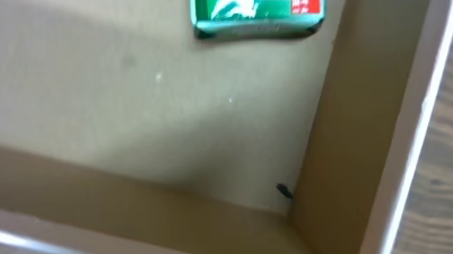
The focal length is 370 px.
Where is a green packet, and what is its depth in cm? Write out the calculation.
Pixel: (250, 2)
Opposite edges: (191, 3), (324, 3)
Size in pixels = 324 − 191 = 133 px
Actual size ≈ 5.4 cm
Depth = focal length × actual size / size in pixels = 370 × 5.4 / 133 = 15.0 cm
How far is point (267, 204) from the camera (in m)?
0.180
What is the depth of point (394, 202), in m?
0.082
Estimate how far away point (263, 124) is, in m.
0.177
